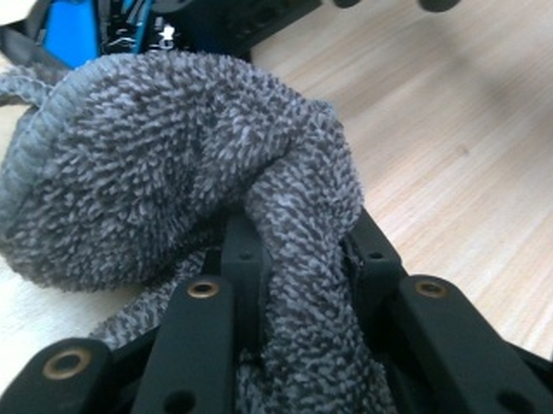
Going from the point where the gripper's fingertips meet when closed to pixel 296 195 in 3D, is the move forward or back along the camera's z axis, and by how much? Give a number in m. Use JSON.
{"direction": "back", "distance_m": 0.037}

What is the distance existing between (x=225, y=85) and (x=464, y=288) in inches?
4.53

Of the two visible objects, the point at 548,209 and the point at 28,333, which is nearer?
the point at 28,333

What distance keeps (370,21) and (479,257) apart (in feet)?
0.383

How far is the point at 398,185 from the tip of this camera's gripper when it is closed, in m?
0.058

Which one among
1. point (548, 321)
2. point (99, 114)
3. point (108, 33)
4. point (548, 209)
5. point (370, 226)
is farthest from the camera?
point (548, 209)

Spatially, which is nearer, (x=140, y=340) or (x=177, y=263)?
(x=140, y=340)

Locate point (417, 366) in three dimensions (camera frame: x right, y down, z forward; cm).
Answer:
(2.4, 2.7, 6.4)

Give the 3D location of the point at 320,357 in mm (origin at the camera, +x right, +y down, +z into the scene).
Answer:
(8, 28, 69)

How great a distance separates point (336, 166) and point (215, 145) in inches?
1.06

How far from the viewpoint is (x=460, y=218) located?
5.94 inches

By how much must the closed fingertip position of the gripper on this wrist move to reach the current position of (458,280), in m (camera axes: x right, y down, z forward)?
(0.063, 0.019, 0.027)

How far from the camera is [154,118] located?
70 millimetres

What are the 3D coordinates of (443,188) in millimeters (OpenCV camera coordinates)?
(67, -7, 154)

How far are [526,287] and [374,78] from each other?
104mm

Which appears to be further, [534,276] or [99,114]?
[534,276]

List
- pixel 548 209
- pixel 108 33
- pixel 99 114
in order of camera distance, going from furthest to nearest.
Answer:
pixel 548 209, pixel 108 33, pixel 99 114

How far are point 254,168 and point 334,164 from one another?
18 mm

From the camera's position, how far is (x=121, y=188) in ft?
0.230

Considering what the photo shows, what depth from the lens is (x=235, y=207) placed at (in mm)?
86

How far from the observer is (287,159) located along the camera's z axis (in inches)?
3.17

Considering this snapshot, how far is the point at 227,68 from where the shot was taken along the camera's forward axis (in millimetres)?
78

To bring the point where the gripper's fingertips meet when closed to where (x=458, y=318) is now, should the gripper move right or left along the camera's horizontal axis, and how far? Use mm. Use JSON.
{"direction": "right", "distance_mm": 26}

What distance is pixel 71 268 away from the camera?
7.2 cm

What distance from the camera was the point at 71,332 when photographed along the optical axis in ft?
0.332

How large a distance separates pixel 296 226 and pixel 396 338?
28 millimetres

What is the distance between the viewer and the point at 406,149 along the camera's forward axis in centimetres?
15.6
